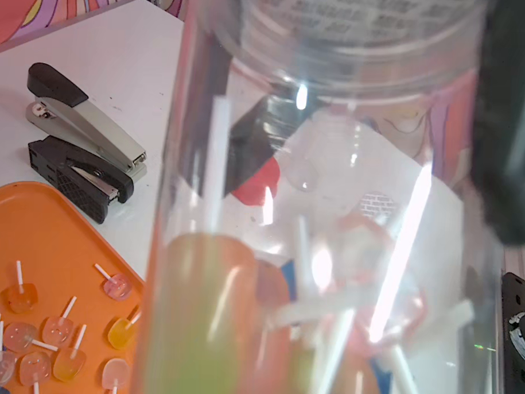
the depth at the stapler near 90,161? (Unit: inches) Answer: 15.9
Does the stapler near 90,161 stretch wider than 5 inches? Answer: No
